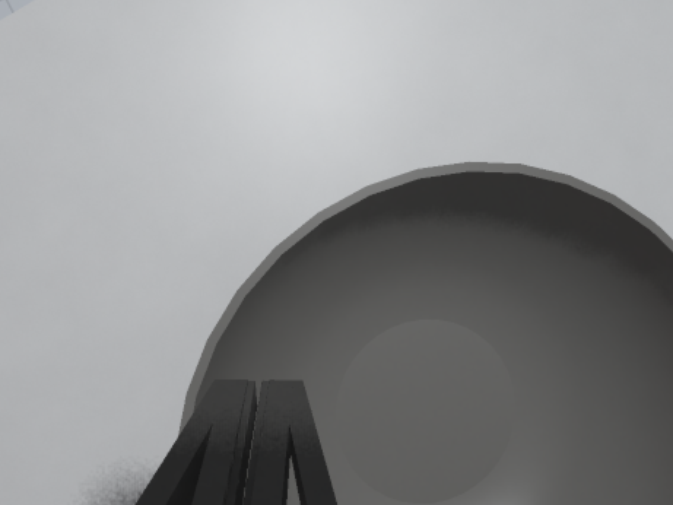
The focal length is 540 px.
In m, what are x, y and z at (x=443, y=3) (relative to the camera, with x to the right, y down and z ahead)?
(0.045, -0.106, 0.233)

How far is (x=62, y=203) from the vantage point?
0.687 feet

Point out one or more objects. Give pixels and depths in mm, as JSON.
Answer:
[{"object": "bowl", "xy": [505, 396], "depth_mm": 234}]

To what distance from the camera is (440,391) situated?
0.229 m

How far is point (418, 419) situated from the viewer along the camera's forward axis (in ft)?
0.748

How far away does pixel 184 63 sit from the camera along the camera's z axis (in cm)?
21.6

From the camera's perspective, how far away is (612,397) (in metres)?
0.221

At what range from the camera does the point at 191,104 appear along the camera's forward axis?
0.217 m

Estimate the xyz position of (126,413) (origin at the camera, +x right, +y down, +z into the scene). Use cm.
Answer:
(-8.5, 6.5, 21.3)

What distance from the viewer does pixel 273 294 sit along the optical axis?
18.1cm

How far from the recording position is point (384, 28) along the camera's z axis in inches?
9.01

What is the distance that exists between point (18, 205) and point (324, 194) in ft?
0.397

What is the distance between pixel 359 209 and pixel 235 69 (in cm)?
9.1
